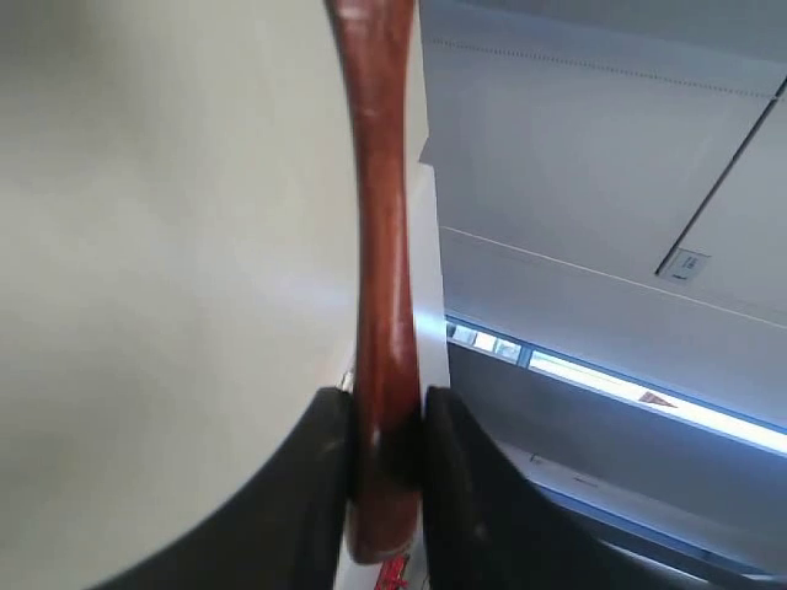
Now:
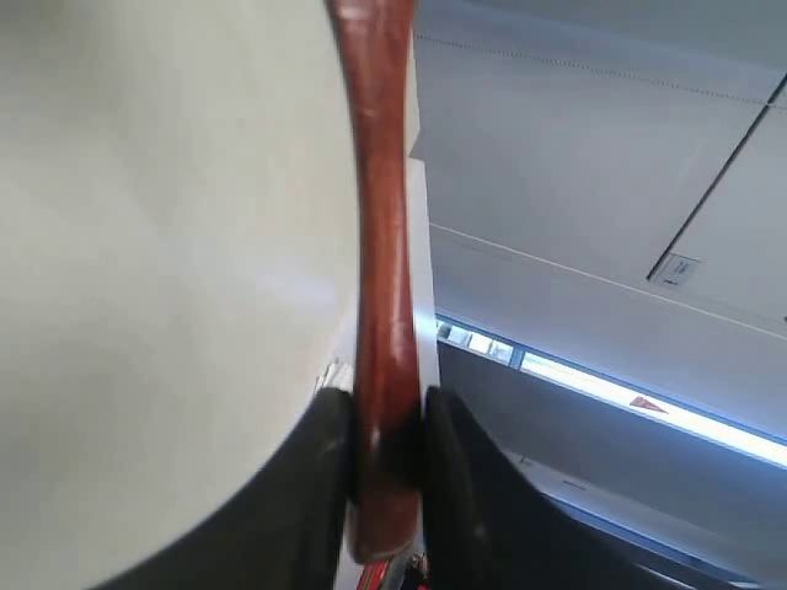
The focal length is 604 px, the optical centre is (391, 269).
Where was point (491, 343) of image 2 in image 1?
[496, 341]
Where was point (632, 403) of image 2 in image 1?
[641, 399]
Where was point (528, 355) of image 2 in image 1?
[535, 354]
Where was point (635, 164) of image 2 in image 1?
[641, 160]
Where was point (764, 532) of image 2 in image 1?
[776, 525]
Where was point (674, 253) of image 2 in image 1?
[682, 248]
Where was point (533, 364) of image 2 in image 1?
[540, 362]
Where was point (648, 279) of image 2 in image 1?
[656, 275]
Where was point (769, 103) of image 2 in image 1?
[776, 97]
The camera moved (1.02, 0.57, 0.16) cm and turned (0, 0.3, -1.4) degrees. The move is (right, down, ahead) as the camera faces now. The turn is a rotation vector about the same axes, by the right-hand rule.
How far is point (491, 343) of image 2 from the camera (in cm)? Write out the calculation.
In image 1: (496, 341)
Lens distortion: small
Corrected for the turn = (496, 341) rotated by (0, -0.3, 1.4) degrees = (491, 343)
Disparity in x = 491 - 491 = 0 px, too small to triangulate
Depth by eye: about 221.6 cm
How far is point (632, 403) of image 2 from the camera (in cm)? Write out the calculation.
In image 1: (641, 399)
Lens distortion: small
Corrected for the turn = (641, 399) rotated by (0, -0.3, 1.4) degrees = (634, 405)
Disparity in x = 634 - 632 = 2 px, too small to triangulate
Depth by eye: about 222.2 cm
